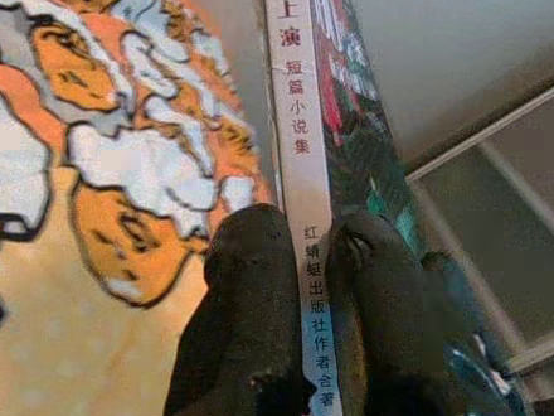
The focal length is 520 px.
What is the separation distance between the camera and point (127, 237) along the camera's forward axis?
16.28 inches

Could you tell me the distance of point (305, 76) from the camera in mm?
104

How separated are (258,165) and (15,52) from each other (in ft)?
1.487

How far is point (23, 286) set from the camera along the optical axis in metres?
0.299

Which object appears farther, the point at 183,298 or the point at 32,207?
the point at 183,298

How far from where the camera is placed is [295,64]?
105mm

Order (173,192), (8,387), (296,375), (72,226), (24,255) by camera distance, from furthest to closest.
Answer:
(173,192), (72,226), (24,255), (8,387), (296,375)

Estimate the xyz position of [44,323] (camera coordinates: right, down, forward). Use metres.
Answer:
(-0.135, 0.067, 0.298)

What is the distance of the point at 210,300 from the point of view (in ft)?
0.240

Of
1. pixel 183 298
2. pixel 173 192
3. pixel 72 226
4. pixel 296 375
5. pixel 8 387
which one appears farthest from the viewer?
pixel 173 192

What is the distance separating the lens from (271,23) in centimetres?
10.7

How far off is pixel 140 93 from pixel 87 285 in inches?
12.37

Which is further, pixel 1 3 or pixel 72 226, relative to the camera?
pixel 1 3

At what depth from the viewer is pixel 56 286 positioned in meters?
0.320

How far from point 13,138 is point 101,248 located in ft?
0.328

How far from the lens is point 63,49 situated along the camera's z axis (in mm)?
498

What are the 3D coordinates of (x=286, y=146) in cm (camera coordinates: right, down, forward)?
(0.2, -1.2, 10.2)

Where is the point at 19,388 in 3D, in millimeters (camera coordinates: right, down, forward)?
(-132, 93, 264)

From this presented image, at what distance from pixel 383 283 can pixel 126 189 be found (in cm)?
40.4

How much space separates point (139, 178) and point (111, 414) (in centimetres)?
23.3

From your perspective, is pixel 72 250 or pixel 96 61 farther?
pixel 96 61

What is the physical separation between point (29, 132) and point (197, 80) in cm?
47.6

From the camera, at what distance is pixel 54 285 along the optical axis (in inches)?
12.57
